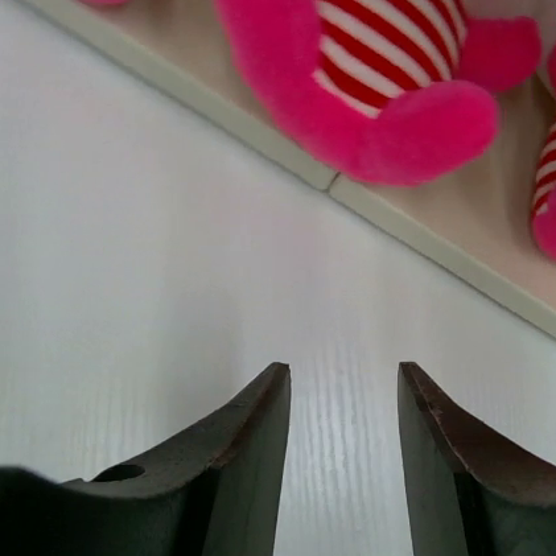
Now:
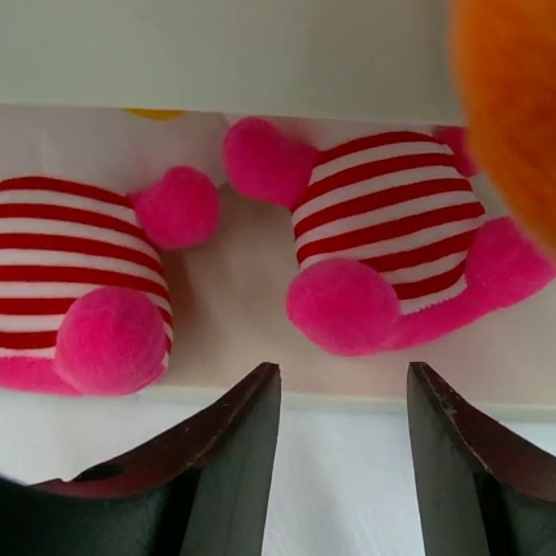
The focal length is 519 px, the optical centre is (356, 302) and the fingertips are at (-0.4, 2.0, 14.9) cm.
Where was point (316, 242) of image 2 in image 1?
out of view
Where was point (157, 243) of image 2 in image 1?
[467, 72]
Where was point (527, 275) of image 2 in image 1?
out of view
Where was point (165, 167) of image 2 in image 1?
[520, 13]
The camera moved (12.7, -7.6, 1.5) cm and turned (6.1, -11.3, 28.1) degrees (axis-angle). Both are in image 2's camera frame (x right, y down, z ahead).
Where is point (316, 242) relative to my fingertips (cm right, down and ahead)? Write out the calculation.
In image 1: out of view, so can't triangulate
Depth by eye ≈ 20.5 cm
Right of the camera = (x − centre x) × depth ÷ focal length = (316 − 356) × 20.5 ÷ 519 = -1.6 cm
Down from the camera = (y − centre y) × depth ÷ focal length = (242 − 302) × 20.5 ÷ 519 = -2.4 cm
From the fingertips = (right, down, depth) − fingertips = (-1.6, -2.4, 20.5) − (-0.4, 2.0, 14.9) = (-1.2, -4.4, 5.6) cm
Between the fingers? no
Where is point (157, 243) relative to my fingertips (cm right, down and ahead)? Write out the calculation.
In image 1: (467, 72)
Lens distortion: small
Corrected for the turn = (467, 72) rotated by (-6.1, 11.3, -28.1) degrees = (457, 77)
Parallax in x = 457 − 157 = 300 px
Pixels from centre = 457 − 356 = 101 px
Depth = (focal length × move right − pixels from centre × move ahead) ÷ parallax = (519 × 12.7 − 101 × 1.5) ÷ 300 = (6591.3 − 151.5) ÷ 300 = 6439.8 ÷ 300 = 21.5 cm
Right of the camera = (x − centre x) × depth ÷ focal length = (157 − 356) × 21.5 ÷ 519 = -8.2 cm
Down from the camera = (y − centre y) × depth ÷ focal length = (243 − 302) × 21.5 ÷ 519 = -2.4 cm
From the fingertips = (right, down, depth) − fingertips = (-8.2, -2.4, 21.5) − (-0.4, 2.0, 14.9) = (-7.8, -4.4, 6.6) cm
Between the fingers? no
